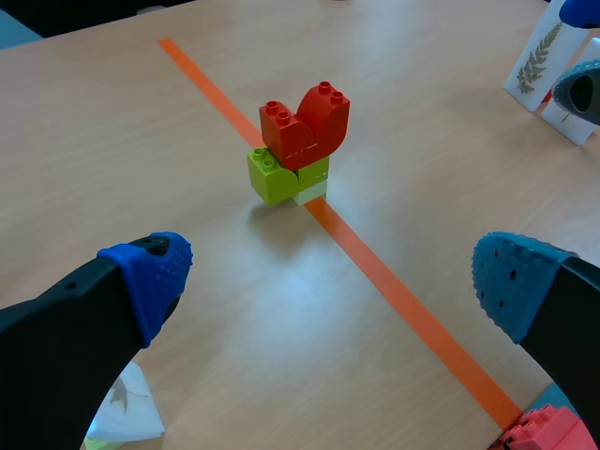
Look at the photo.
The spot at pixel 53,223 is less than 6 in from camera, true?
No.

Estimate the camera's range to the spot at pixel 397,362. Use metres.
0.259 m.

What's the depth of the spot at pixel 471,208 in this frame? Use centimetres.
33.5 cm.

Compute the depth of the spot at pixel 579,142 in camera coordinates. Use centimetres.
38.2 cm.

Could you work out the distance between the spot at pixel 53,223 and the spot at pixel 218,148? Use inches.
6.5 in.

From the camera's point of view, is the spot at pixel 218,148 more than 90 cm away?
No.

